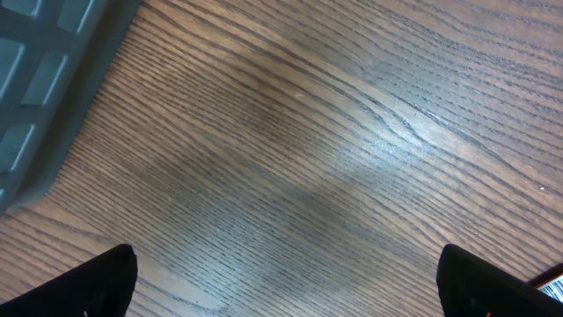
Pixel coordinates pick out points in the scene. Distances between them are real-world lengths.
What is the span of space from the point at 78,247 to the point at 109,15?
0.489ft

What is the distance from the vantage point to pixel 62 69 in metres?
0.14

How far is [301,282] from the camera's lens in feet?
0.58

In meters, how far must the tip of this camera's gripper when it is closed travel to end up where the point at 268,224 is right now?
0.08

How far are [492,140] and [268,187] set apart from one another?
0.13 meters

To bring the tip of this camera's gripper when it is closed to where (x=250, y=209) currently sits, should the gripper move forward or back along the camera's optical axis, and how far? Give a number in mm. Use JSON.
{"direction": "forward", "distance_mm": 80}

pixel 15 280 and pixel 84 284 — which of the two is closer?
pixel 84 284

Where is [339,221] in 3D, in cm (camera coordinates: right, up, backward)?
(3.4, -3.7, -17.1)

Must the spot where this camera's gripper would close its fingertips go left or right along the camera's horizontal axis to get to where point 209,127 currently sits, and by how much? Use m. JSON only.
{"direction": "left", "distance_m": 0.043}

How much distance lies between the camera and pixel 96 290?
7.7cm

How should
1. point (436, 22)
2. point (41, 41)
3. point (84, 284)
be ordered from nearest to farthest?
point (84, 284) < point (41, 41) < point (436, 22)

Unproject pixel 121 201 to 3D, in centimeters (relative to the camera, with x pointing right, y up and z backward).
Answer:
(-10.4, -2.7, -18.4)

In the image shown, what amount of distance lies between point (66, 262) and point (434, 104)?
0.26 m

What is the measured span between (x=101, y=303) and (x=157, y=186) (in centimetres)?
10.5

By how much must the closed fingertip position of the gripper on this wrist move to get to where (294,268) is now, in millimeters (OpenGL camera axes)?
(8, -34, -82)

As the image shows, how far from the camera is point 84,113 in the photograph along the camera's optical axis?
17.6cm

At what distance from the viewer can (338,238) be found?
0.566ft

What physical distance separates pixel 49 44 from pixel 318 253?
0.566 ft

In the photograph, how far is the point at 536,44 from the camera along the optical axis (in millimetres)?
151

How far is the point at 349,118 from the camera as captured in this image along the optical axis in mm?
164

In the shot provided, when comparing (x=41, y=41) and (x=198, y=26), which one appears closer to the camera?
(x=41, y=41)

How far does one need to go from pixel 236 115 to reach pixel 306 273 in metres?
0.11

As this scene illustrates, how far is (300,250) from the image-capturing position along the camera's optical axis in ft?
0.58

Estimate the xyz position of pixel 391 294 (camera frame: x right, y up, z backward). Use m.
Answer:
(0.066, -0.082, -0.173)

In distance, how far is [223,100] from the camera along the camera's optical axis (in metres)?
0.17

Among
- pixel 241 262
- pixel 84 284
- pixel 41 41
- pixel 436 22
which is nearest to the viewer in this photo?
pixel 84 284
